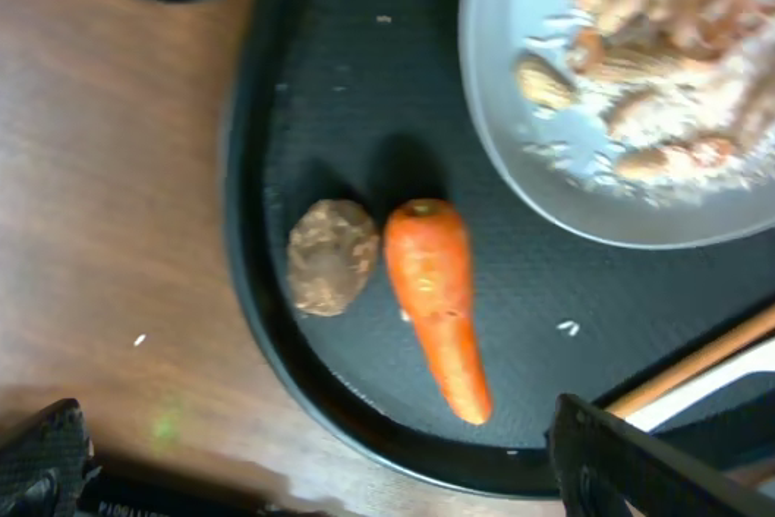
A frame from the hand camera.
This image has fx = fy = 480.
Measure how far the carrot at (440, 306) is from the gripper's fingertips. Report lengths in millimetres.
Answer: 109 millimetres.
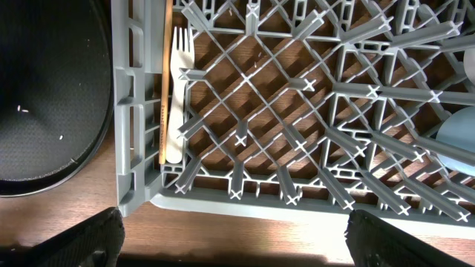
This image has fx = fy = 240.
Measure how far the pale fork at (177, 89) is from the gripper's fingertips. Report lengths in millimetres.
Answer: 213 millimetres.
